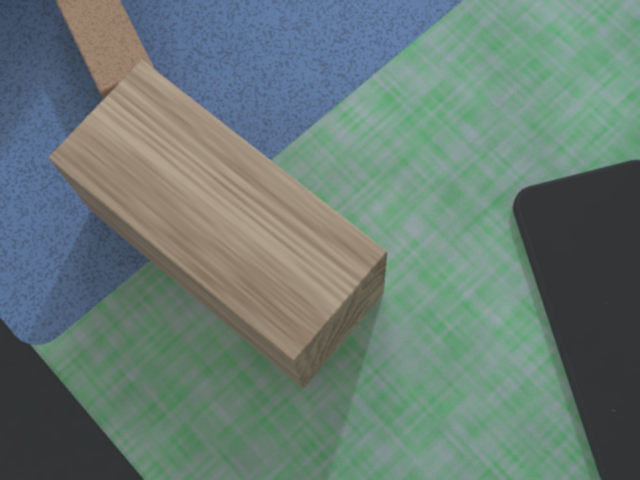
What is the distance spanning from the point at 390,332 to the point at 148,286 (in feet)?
0.393

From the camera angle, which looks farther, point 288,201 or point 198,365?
point 198,365

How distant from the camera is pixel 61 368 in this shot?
1.619ft

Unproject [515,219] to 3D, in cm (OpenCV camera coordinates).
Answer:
(9.6, -1.0, 50.4)

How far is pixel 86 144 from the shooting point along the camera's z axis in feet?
1.464

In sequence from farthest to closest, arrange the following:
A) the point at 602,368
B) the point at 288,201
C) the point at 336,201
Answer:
the point at 336,201, the point at 602,368, the point at 288,201

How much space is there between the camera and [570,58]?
1.737 ft

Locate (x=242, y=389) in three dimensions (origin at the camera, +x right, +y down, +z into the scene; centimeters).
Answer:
(-3.7, 7.1, 48.7)

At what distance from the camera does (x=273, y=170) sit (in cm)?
43.9

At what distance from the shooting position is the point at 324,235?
430 millimetres

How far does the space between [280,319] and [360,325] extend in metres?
0.082

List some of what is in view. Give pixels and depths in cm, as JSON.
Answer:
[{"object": "block", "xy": [224, 222], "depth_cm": 43.3}]

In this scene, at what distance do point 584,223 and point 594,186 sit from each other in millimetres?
20

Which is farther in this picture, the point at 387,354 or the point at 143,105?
the point at 387,354

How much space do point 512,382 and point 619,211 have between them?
0.098 meters

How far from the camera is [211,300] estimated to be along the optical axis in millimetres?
449

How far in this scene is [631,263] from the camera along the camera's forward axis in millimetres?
489

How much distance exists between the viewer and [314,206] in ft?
1.424
